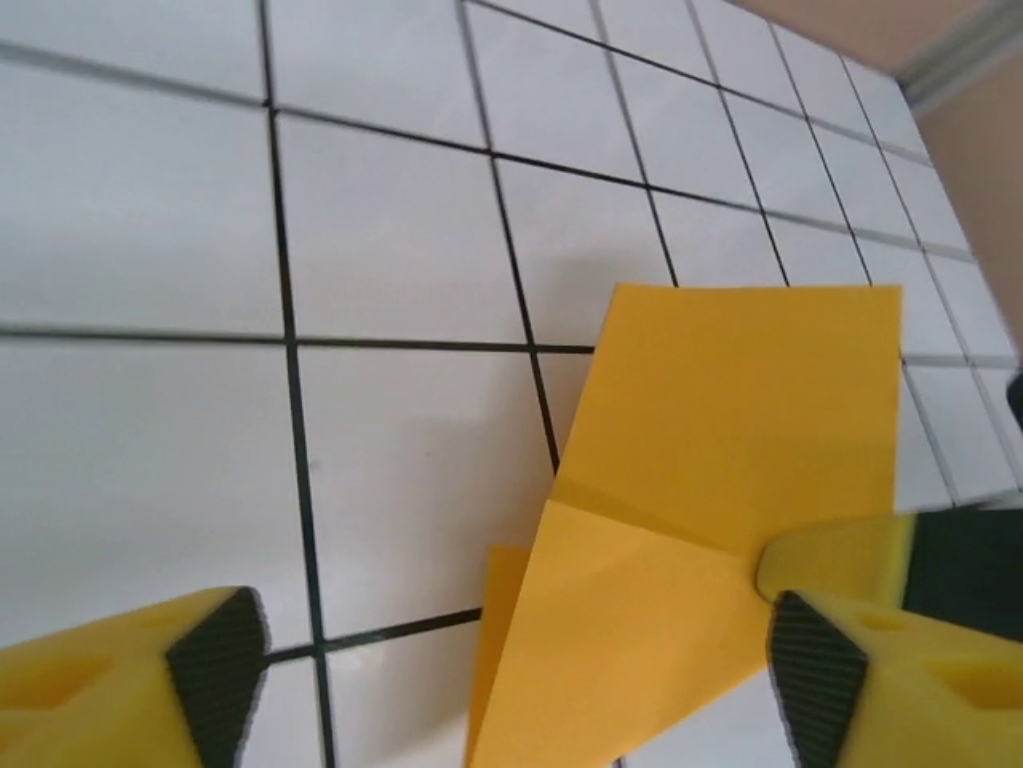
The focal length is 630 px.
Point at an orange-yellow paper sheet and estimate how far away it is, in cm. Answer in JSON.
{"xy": [737, 416], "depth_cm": 19.7}
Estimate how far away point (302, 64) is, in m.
0.262
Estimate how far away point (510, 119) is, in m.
0.314
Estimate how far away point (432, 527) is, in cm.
22.0
